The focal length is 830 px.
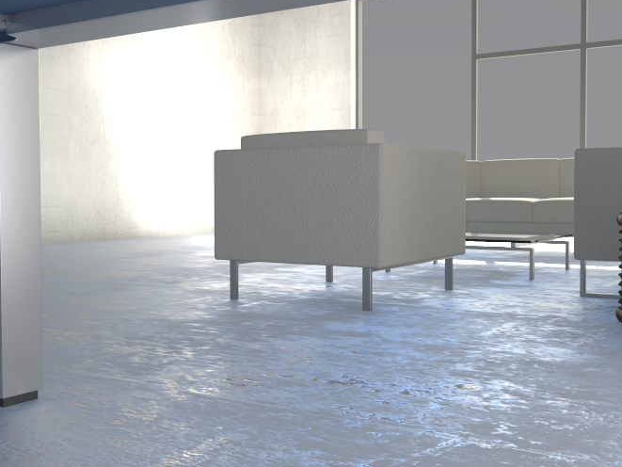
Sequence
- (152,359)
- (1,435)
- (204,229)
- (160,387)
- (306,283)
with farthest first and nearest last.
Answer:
(204,229) > (306,283) > (152,359) > (160,387) > (1,435)

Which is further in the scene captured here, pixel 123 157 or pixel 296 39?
pixel 296 39

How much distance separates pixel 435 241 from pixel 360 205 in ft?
1.63

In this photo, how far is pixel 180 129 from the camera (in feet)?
27.3

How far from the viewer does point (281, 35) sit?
9.26m

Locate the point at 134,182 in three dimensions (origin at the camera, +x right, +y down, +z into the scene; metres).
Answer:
(-1.67, -0.48, 7.76)

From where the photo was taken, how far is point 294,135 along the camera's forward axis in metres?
3.19

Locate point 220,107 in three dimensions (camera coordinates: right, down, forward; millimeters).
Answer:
(-968, -1346, 8877)

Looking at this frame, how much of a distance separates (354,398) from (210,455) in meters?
0.46

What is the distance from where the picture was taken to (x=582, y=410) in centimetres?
165

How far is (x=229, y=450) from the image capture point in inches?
53.9

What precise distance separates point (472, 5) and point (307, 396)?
23.7ft

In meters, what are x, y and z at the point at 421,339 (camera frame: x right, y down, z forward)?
(0.31, 0.30, 2.43)

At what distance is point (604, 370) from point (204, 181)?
22.8ft

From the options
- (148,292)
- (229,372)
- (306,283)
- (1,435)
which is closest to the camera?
(1,435)

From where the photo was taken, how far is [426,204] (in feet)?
10.7

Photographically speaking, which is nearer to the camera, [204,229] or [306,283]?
[306,283]

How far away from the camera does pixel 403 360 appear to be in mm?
2126

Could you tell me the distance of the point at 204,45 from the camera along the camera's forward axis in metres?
8.62

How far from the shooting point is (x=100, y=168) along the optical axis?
7.38m

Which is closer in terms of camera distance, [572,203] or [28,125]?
[28,125]

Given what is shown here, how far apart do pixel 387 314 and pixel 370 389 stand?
1.11 m

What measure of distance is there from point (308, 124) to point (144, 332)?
6.81 metres
